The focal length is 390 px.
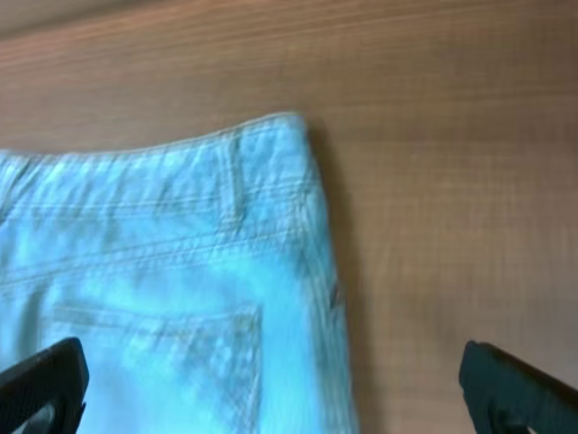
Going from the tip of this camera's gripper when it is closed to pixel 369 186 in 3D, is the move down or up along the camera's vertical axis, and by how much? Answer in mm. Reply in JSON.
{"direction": "up", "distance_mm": 51}

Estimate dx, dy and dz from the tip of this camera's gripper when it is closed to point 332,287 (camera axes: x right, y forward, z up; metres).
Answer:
(0.025, 0.109, -0.002)

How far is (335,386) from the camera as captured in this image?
198mm

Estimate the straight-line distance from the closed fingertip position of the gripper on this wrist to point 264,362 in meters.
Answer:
0.12

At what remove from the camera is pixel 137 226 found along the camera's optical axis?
0.24 metres

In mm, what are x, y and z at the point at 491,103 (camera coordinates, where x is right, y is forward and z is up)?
(101, 196, 57)

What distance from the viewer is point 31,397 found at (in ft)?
0.24

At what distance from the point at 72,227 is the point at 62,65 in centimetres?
11.5

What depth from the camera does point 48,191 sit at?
256 mm

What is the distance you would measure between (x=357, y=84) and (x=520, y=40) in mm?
83

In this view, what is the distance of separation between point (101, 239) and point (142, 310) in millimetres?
53

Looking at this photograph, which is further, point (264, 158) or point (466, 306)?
point (264, 158)

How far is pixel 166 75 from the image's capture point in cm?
24.4

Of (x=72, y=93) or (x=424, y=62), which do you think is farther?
(x=72, y=93)

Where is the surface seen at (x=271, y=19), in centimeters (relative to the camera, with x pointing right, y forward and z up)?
(-1.0, 23.0, 11.7)

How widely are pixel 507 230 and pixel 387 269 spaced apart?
0.06m

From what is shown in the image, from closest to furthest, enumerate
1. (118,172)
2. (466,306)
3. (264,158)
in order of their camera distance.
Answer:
(466,306) → (264,158) → (118,172)

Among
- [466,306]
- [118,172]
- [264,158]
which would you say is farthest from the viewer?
[118,172]

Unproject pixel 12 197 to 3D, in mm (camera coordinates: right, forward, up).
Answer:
(-190, 263, 14)

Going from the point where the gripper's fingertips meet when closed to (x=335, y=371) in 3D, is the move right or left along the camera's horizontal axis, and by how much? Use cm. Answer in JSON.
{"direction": "right", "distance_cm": 2.6}

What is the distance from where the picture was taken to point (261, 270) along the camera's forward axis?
0.21 m

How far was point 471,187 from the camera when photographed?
19.4cm

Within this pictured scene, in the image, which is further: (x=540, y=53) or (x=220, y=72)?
(x=220, y=72)

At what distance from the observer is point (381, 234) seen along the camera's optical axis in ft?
0.66

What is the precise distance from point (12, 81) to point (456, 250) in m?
0.32

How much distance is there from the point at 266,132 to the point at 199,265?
0.279ft

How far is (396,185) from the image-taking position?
20.2cm
